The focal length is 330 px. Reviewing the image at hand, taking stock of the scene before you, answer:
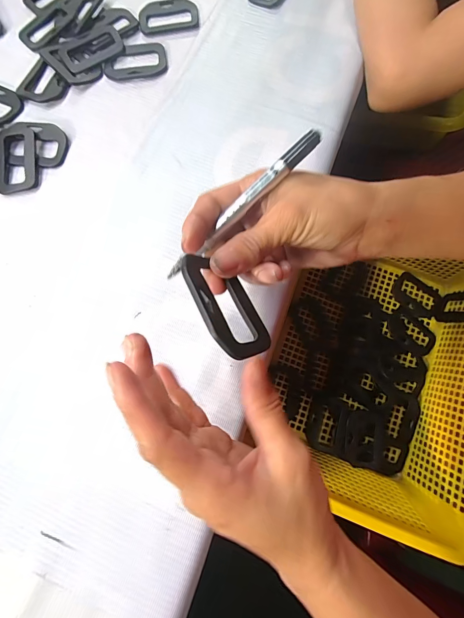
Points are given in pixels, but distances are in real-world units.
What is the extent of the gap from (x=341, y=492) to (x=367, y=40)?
1.397 ft

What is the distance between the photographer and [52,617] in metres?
0.233

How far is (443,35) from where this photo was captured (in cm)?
25.6

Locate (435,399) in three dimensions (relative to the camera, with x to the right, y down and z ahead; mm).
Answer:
(231, 99, 390)

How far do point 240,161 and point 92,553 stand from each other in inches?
12.23

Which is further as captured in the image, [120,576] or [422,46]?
[422,46]

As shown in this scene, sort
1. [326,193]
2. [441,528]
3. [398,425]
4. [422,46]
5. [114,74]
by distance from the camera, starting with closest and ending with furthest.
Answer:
1. [326,193]
2. [422,46]
3. [114,74]
4. [441,528]
5. [398,425]

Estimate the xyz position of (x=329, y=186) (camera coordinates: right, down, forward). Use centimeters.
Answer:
(5.7, -7.3, 18.8)

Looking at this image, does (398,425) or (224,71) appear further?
(398,425)

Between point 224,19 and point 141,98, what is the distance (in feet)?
0.413

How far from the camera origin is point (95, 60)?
0.306 metres

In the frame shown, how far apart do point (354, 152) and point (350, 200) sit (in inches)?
16.90

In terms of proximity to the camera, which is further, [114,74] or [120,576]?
[114,74]

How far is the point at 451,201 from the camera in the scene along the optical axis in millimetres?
208

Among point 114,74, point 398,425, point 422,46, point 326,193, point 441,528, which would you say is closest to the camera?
point 326,193

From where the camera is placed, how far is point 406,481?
396 mm

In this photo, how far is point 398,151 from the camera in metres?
0.528

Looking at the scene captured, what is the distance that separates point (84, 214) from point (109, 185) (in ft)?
0.111

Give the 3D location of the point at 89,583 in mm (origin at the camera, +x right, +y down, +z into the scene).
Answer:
(-90, 171, 234)

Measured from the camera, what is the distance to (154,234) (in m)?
0.280

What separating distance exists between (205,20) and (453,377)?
0.464m

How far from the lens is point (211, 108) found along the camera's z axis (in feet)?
0.978

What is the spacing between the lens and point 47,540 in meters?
0.241
